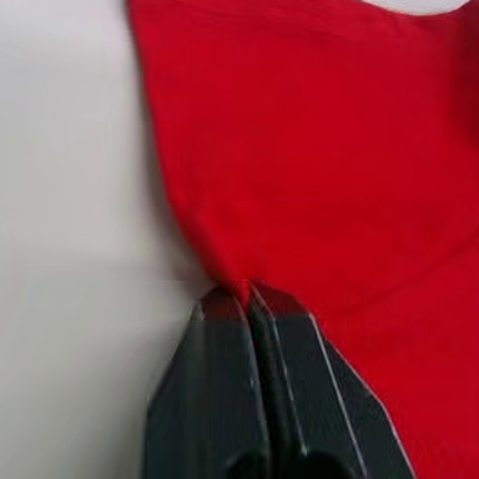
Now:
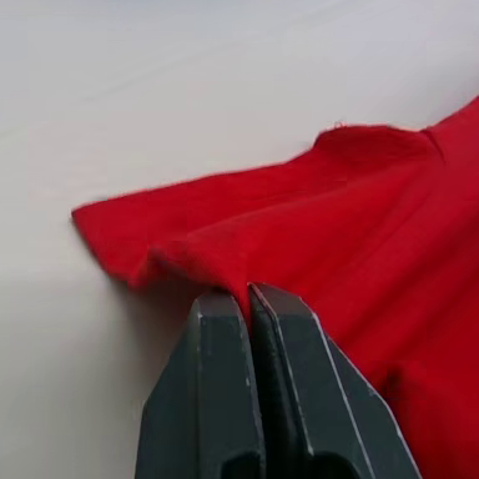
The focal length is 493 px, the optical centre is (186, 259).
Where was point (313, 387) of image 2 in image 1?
on the gripper
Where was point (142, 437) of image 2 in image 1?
on the gripper
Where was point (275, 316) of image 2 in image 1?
on the gripper
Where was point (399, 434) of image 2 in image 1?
on the gripper
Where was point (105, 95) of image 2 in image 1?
out of view
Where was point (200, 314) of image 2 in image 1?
on the gripper
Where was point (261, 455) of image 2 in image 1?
on the gripper
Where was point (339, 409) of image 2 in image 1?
on the gripper
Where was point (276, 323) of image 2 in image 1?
on the gripper
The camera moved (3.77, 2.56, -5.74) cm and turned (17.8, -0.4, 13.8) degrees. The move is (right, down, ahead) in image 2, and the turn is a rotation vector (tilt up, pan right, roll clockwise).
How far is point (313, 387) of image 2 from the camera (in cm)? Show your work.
Same point in image 1: it moves with the camera, so can't triangulate
Depth ≈ 6.3 cm
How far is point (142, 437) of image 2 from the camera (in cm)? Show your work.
Same point in image 1: it moves with the camera, so can't triangulate
Depth ≈ 6.2 cm
